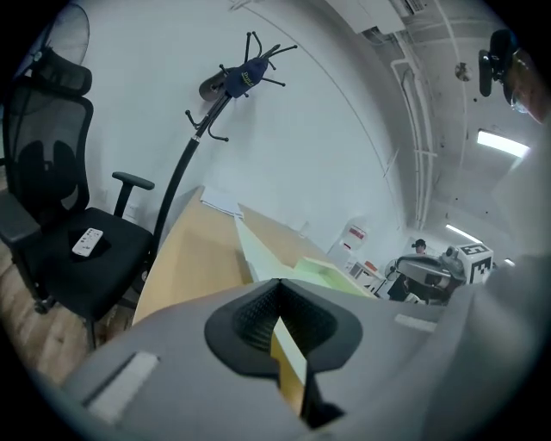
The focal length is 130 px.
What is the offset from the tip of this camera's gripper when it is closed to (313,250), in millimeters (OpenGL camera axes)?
(255, -177, -770)

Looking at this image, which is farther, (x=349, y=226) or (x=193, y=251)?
(x=349, y=226)

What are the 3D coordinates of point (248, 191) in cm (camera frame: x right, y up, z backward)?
(-19.7, 18.2, -89.7)

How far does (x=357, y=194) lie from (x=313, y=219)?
0.712 metres

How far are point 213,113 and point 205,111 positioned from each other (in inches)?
8.07

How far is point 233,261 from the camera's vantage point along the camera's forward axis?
30.0cm

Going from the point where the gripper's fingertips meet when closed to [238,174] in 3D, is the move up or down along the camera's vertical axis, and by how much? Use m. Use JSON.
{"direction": "up", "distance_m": 0.339}

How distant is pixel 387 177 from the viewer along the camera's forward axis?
5.409ft

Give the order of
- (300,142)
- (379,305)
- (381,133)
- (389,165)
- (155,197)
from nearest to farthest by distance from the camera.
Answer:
(379,305) → (155,197) → (300,142) → (381,133) → (389,165)

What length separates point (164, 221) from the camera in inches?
22.99

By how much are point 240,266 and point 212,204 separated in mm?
333

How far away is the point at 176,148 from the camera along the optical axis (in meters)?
0.604

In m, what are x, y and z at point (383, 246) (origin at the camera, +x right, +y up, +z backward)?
(2.754, -0.758, -2.755)

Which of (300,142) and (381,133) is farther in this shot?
(381,133)

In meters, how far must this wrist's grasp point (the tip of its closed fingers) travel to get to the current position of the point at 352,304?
0.065

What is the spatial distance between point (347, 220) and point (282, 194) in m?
1.012

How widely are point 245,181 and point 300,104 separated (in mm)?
715

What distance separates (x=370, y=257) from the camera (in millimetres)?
2572

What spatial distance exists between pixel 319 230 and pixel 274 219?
58.5 cm

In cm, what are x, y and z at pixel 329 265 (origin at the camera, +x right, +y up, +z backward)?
(22.7, -20.8, -51.8)

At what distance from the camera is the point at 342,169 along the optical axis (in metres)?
1.178

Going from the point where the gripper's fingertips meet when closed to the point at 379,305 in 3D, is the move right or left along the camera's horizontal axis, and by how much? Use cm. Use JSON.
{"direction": "right", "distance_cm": 4.3}

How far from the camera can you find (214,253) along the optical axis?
28.5cm

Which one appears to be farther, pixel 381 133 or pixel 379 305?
pixel 381 133

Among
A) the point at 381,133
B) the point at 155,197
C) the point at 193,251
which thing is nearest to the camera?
the point at 193,251

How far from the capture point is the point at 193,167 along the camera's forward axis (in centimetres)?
69.0

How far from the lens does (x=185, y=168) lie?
0.549 metres
